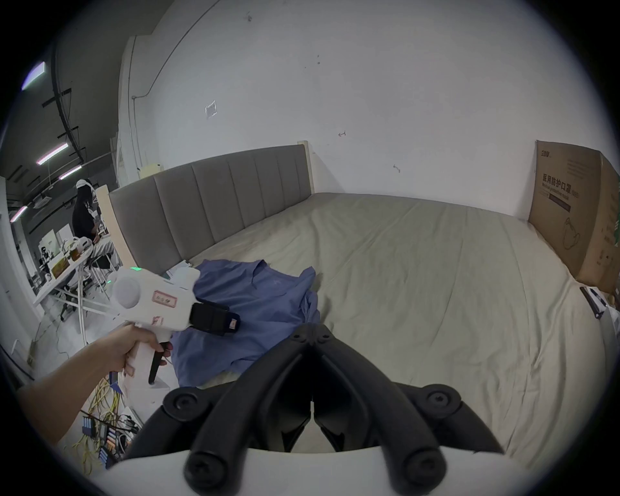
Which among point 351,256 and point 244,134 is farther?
point 244,134

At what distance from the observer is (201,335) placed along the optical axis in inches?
11.73

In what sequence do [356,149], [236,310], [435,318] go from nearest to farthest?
[435,318], [236,310], [356,149]

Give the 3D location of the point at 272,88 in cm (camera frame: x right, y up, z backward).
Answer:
(-28.1, 121.4, -103.0)

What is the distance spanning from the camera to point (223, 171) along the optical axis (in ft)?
2.20

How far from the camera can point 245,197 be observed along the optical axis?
2.610 ft

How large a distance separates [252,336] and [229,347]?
0.162ft

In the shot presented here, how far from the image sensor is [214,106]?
53.55 inches

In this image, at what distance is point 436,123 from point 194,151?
254.2 centimetres

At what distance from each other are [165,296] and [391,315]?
365 mm

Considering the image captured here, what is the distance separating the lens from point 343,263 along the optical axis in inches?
18.56

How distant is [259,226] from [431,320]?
0.73 m

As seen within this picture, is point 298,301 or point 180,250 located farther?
point 180,250

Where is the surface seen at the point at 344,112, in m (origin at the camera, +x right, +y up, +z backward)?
(0.215, 0.834, -0.922)

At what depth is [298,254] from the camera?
0.54m

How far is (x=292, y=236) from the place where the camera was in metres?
0.65

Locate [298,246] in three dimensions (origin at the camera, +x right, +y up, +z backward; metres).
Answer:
(-0.035, 0.006, -0.585)

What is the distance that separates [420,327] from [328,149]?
1.15 metres

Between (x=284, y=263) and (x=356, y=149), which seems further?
(x=356, y=149)

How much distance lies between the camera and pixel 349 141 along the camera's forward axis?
100.8cm

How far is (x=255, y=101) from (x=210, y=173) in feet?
3.43

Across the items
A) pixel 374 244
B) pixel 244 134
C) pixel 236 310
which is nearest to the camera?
pixel 236 310

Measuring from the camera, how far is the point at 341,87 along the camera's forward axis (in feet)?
2.74
